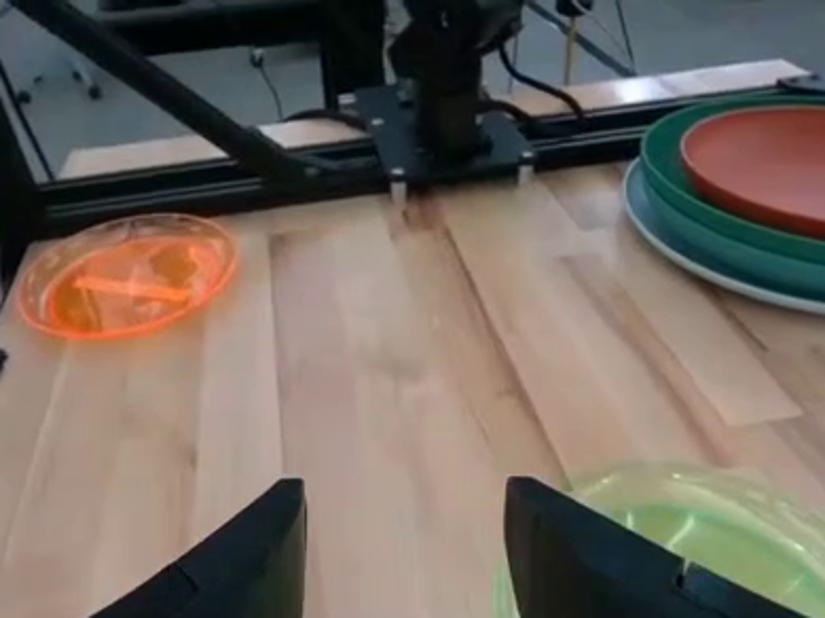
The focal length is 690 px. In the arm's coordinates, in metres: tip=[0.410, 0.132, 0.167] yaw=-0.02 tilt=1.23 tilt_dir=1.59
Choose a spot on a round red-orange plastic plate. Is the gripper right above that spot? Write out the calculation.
Round red-orange plastic plate: at (127, 276)
Spot straight below the gripper: below the image
Offset right in the image ~ -0.189 m
Offset up in the image ~ 0.358 m
Image right, in the arm's axes = (cos(yaw), sin(yaw)) = (cos(-0.02), sin(-0.02)) = (1.000, -0.020)
Image up, in the arm's axes = (-sin(yaw), cos(yaw)) = (0.020, 1.000)
Move = offset right * image right + offset up * image up = -0.189 * (1.000, -0.020) + 0.358 * (0.020, 1.000) = (-0.182, 0.362) m
Goal = tip + move = (0.410, 0.132) + (-0.182, 0.362) = (0.228, 0.494) m
Length of the move = sqrt((-0.182)**2 + 0.362**2) = 0.405 m
Lined up (within 0.02 m)? 0.405 >= 0.02, so no
